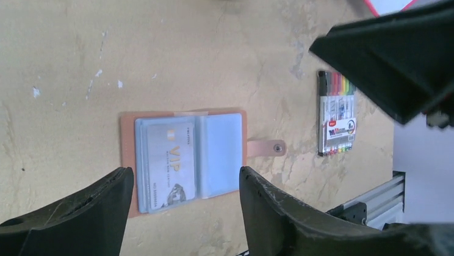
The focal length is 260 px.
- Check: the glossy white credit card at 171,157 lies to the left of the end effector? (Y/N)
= Y.
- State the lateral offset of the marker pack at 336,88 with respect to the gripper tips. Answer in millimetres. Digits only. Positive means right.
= 235
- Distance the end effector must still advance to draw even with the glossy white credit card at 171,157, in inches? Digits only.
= 3.2
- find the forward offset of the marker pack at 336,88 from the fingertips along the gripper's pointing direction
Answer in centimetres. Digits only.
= 25.7
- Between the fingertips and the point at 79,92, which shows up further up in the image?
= The point at 79,92.
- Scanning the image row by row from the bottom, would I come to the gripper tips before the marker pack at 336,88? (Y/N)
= Y.
